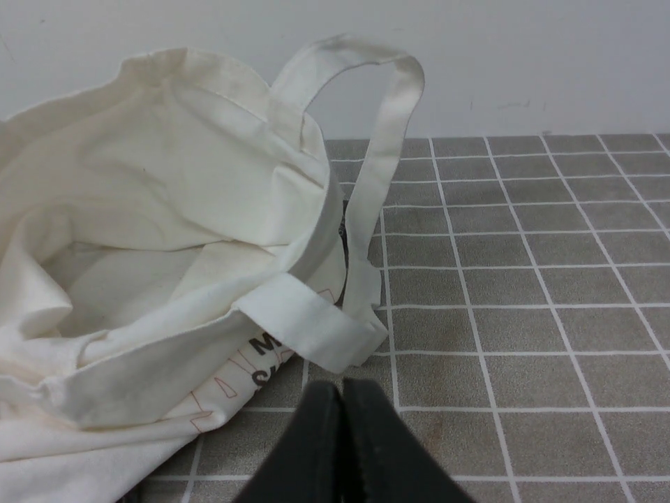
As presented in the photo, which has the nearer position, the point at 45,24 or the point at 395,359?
the point at 395,359

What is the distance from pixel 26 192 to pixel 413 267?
9.63 inches

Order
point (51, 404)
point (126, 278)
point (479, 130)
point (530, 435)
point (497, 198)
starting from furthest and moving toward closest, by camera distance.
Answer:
point (479, 130), point (497, 198), point (126, 278), point (530, 435), point (51, 404)

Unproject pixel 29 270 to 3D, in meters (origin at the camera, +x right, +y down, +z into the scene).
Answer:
(-0.164, 0.010, 0.334)

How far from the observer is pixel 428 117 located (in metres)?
0.602

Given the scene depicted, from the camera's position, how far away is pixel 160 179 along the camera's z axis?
39.4cm

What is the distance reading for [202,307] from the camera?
27.3 cm

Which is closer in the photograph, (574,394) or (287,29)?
(574,394)

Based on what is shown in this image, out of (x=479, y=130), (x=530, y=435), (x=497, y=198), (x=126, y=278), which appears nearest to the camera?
(x=530, y=435)

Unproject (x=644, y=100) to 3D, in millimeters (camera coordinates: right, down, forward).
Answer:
(279, -136, 590)

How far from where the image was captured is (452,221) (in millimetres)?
480

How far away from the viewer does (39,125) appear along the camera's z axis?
32.9cm

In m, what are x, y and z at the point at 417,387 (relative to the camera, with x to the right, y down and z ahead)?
(0.044, 0.074, 0.345)

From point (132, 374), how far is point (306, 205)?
16.0 cm

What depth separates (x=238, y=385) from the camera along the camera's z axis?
29.8 centimetres

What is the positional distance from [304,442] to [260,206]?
330 millimetres

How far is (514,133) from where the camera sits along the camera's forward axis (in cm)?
61.2

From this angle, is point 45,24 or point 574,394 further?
point 45,24

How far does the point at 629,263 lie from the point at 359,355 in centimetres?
23.1

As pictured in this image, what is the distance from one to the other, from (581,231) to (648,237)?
4.6 centimetres

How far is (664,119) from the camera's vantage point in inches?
23.74

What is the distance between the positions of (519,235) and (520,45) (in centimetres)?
18.8

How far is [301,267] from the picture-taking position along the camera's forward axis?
0.296m
